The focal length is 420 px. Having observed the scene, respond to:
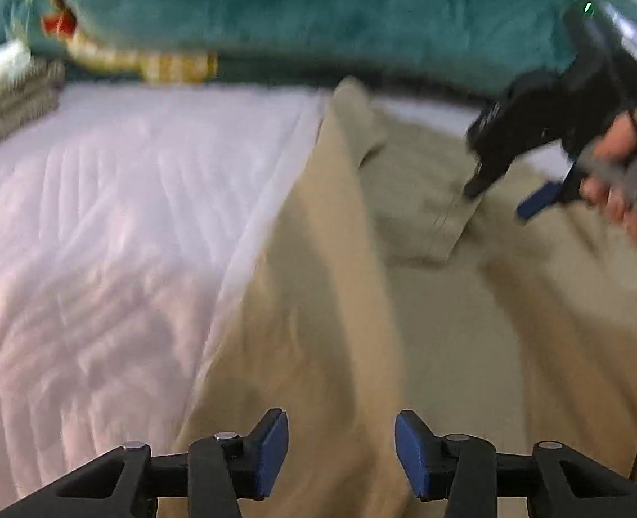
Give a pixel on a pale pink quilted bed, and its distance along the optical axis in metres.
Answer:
(70, 244), 0.278 metres

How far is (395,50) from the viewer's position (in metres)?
0.44

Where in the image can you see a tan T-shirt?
(407,323)

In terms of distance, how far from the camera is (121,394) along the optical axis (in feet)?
0.68

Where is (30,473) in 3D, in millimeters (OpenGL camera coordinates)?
(-157, -105, -165)

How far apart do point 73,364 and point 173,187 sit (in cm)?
17.0

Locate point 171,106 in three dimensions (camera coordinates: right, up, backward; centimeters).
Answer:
(-16.0, 16.9, -42.3)

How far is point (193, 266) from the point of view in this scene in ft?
0.92

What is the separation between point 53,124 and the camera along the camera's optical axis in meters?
0.39

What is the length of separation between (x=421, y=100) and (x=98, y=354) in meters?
0.46

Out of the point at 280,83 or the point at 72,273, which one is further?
the point at 280,83

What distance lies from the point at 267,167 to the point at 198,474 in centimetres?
31.2

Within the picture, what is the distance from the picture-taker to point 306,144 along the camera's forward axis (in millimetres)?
391

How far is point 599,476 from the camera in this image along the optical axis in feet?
0.22

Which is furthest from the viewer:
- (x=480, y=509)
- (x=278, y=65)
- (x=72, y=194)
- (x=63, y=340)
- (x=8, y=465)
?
(x=278, y=65)

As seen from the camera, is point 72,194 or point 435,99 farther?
point 435,99

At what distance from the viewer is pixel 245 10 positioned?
0.39 m

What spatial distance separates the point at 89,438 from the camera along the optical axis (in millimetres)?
187

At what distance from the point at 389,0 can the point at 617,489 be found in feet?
1.59
